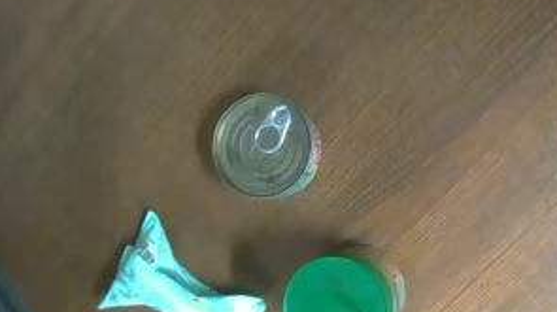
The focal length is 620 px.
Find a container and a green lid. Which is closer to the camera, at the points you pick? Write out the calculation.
Container: pixel (267, 138), depth ≈ 44.2 cm
Green lid: pixel (338, 292), depth ≈ 37.2 cm
Comparison: 37.2 < 44.2
Closer to the camera: green lid
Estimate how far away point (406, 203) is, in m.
0.44
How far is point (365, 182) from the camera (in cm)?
45.3
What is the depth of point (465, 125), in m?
0.43
